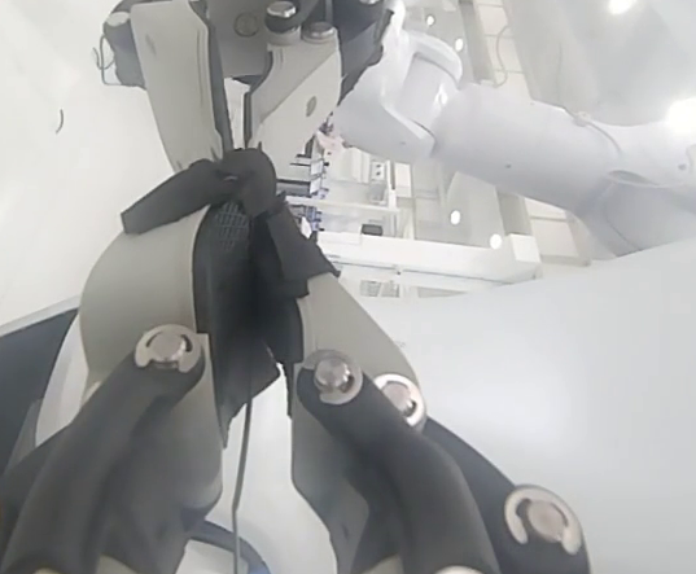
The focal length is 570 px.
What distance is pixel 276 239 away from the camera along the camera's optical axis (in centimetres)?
11.7

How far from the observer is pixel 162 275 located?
11.0 cm

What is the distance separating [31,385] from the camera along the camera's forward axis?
49.7 centimetres

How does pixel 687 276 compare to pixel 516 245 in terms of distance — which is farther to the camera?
pixel 516 245

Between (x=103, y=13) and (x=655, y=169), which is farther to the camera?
(x=655, y=169)

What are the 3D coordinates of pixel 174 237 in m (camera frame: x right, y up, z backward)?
(-0.037, 0.011, -0.114)

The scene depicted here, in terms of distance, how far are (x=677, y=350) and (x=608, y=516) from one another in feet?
0.36

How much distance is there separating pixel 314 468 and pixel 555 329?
0.36 metres

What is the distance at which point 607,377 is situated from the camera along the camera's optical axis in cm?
39.6

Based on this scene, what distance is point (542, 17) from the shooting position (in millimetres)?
5585

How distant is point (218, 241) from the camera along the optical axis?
116 mm

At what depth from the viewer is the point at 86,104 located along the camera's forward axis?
6.238ft

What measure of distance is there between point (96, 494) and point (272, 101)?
10.1 centimetres

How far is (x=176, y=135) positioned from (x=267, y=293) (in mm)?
56

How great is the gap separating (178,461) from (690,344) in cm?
38.3

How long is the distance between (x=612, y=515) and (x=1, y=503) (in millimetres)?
361

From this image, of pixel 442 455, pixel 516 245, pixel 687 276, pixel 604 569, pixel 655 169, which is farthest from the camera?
pixel 516 245

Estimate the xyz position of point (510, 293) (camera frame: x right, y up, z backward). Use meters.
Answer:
(0.115, 0.000, -0.457)

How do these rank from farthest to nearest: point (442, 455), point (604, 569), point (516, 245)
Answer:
point (516, 245) > point (604, 569) > point (442, 455)

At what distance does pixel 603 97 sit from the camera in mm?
5232

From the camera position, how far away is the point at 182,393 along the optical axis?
8.8 centimetres

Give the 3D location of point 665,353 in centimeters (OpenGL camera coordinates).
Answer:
(18.9, -3.6, -39.6)

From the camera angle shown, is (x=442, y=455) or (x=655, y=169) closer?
(x=442, y=455)
